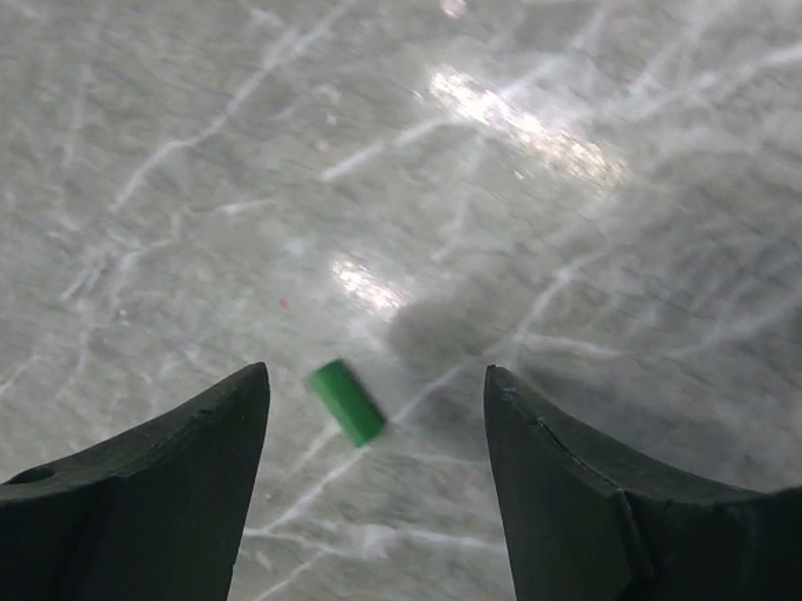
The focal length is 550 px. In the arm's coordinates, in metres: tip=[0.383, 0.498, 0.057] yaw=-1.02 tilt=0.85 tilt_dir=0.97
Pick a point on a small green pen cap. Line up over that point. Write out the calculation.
Small green pen cap: pixel (334, 382)
Where the gripper would land: (422, 355)
Offset right in the image ≈ -0.029 m
Offset up in the image ≈ -0.011 m
Image right, in the arm's axes = (cos(yaw), sin(yaw)) = (cos(-1.02), sin(-1.02)) = (0.523, -0.852)
Image up, in the arm's axes = (-sin(yaw), cos(yaw)) = (0.852, 0.523)
Move = offset right · image right + offset up · image up = -0.029 · (0.523, -0.852) + (-0.011) · (0.852, 0.523) = (-0.025, 0.019) m
Goal = tip + move = (0.383, 0.498) + (-0.025, 0.019) = (0.358, 0.517) m
Length of the move = √((-0.025)² + 0.019²) = 0.031 m
Lined up before moving (within 0.02 m)? 0.031 ≥ 0.02, so no
